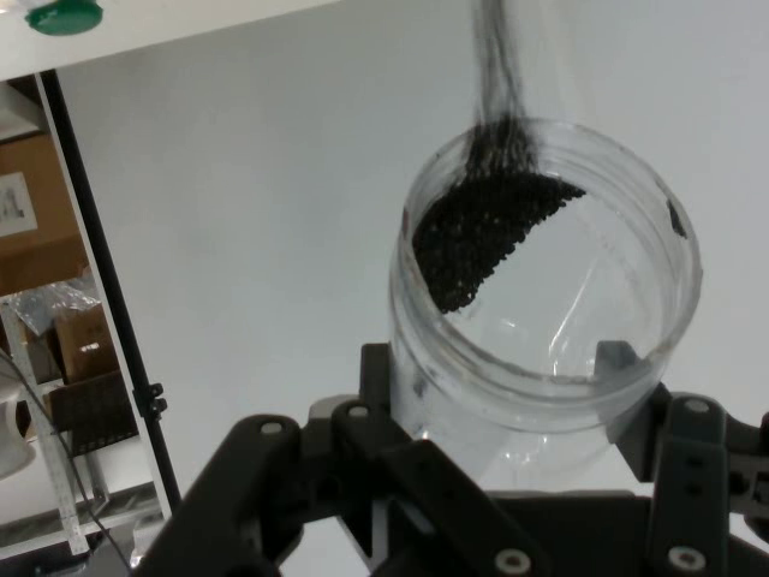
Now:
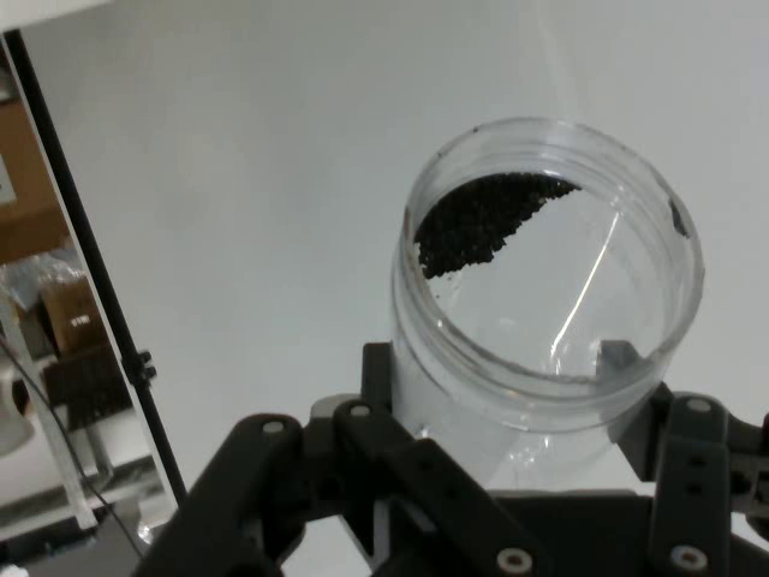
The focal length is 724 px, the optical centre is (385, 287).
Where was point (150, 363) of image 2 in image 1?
[161, 395]
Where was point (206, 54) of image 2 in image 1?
[232, 98]
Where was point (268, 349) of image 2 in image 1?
[276, 386]
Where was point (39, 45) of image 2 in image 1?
[71, 81]
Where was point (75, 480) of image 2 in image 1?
[70, 504]
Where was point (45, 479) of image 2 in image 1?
[40, 502]
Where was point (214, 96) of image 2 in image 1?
[238, 138]
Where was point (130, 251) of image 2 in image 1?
[147, 284]
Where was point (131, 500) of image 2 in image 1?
[125, 528]
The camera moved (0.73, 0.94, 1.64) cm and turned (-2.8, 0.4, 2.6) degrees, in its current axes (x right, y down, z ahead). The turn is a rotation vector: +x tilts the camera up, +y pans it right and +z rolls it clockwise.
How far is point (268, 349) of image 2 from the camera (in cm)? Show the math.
Match in image 1: (276, 386)
Lens distortion: small
Without the rotation = (276, 386) rotated by (2.8, -0.4, -2.6) degrees = (275, 355)
Disparity in x = 275 - 268 = 7 px, too small to triangulate
Depth by eye: about 99.0 cm
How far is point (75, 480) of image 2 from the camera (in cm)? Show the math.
Match in image 1: (70, 504)
Lens distortion: small
Without the rotation = (70, 504) rotated by (2.8, -0.4, -2.6) degrees = (78, 481)
Disparity in x = 78 - 75 = 3 px, too small to triangulate
Depth by eye: about 309.3 cm
